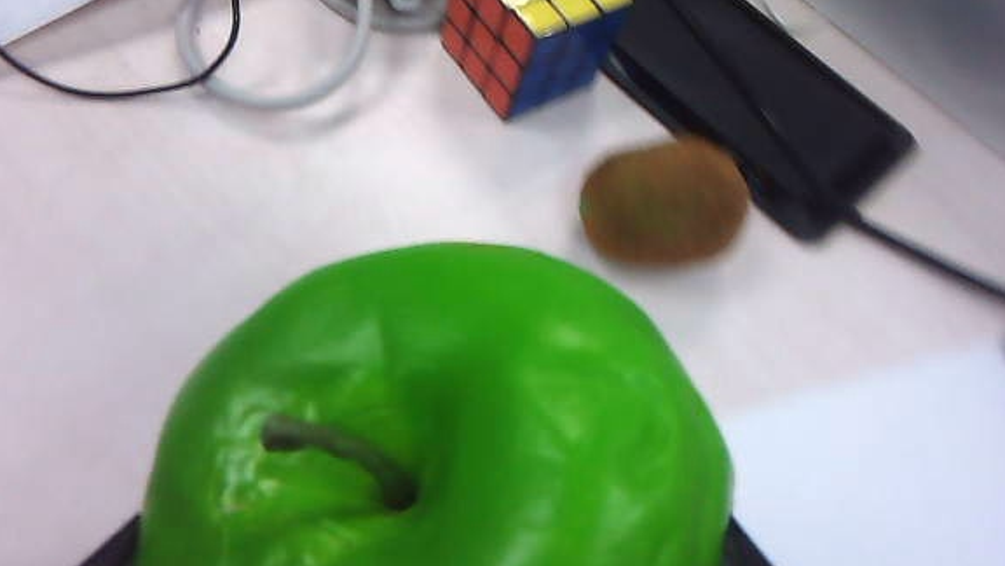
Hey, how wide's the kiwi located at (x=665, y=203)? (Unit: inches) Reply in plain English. The span of the kiwi located at (x=665, y=203) from edge to edge is 2.7 in.
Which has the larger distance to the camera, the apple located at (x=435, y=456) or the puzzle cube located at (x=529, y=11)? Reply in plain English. In this photo, of the apple located at (x=435, y=456) and the puzzle cube located at (x=529, y=11), the more distant one is the puzzle cube.
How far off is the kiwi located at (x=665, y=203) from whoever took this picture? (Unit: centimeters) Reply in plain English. The kiwi located at (x=665, y=203) lies at roughly 30.4 cm from the camera.
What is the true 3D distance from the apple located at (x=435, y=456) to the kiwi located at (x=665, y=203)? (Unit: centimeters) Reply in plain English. Measured in 3D, the distance from the apple located at (x=435, y=456) to the kiwi located at (x=665, y=203) is 23.0 cm.
